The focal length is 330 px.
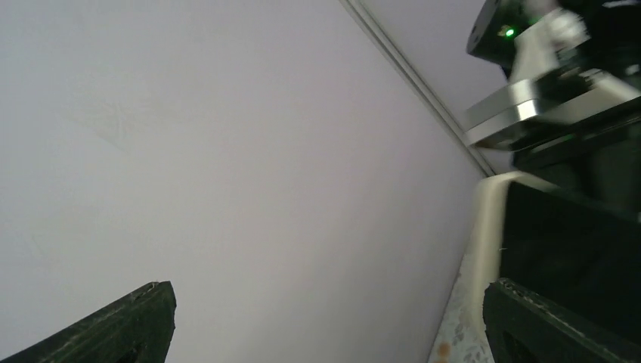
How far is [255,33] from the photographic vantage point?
2.021ft

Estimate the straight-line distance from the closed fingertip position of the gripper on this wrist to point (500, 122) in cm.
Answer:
14.3

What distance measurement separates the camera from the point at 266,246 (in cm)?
54.2

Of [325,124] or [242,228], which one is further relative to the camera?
[325,124]

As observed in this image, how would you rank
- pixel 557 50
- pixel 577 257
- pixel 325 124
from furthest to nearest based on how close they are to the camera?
pixel 325 124
pixel 557 50
pixel 577 257

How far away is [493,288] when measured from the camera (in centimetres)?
9.0

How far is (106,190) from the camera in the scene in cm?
43.9

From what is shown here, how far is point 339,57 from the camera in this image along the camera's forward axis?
0.716 meters

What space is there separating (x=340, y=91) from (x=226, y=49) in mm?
246

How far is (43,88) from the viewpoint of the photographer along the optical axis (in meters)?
0.424

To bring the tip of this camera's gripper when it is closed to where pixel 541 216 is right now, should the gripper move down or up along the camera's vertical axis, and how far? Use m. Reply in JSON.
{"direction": "up", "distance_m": 0.018}

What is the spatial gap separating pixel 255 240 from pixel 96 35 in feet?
1.254

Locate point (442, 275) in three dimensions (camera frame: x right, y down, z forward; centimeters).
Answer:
(27.8, 21.8, 75.0)

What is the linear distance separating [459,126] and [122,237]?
0.803 metres

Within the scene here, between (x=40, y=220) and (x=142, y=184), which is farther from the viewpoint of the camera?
(x=142, y=184)

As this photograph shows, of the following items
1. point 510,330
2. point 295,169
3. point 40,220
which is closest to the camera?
point 510,330

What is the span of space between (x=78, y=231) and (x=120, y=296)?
0.098 meters

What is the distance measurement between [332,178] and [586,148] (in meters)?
0.473

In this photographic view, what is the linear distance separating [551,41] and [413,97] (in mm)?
674

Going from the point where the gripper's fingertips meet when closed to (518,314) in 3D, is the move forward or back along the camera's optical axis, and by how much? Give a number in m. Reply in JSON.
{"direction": "back", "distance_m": 0.018}

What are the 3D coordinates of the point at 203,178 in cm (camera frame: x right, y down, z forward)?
(-18.4, -0.3, 51.0)

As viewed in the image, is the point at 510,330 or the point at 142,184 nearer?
the point at 510,330

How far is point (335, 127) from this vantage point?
672 millimetres

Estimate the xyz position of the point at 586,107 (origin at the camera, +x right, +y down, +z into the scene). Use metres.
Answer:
(0.149, -0.041, 0.182)

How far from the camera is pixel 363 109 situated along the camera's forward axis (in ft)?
2.371

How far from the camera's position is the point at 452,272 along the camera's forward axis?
0.771 metres

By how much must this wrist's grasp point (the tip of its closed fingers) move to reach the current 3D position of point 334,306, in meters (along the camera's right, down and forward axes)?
(0.021, 0.191, 0.490)
